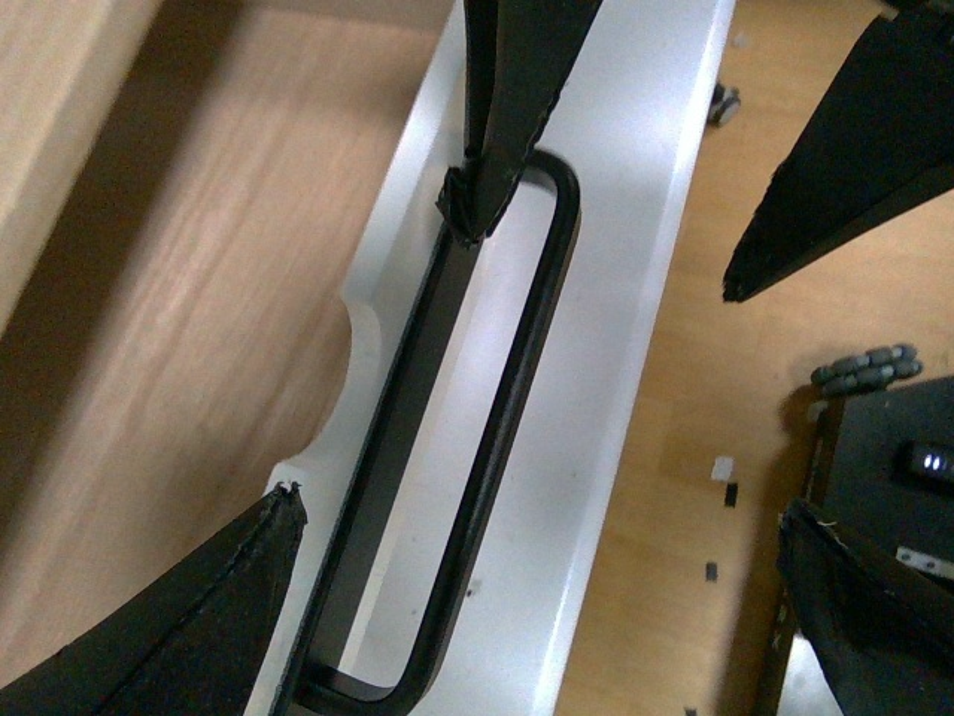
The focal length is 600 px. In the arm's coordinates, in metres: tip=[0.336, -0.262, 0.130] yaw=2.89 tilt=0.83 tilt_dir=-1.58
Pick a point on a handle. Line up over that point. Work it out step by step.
Handle: at (503, 433)
Spot straight below the gripper: (595, 523)
Gap right in the image ~ -0.014 m
Gap up in the image ~ 0.019 m
Image right, in the arm's axes = (cos(yaw), sin(yaw)) = (cos(2.89), sin(2.89)) = (-0.969, 0.249)
Image up, in the arm's axes = (-sin(yaw), cos(yaw)) = (-0.249, -0.969)
Move = gap right * image right + gap up * image up = -0.014 * (-0.969, 0.249) + 0.019 * (-0.249, -0.969) = (0.009, -0.022) m
New position = tip + move = (0.336, -0.262) + (0.009, -0.022) = (0.345, -0.284) m
Distance to move = sqrt(0.009**2 + (-0.022)**2) = 0.024 m
Lined up already (within 0.02 m)? 0.024 >= 0.02, so no
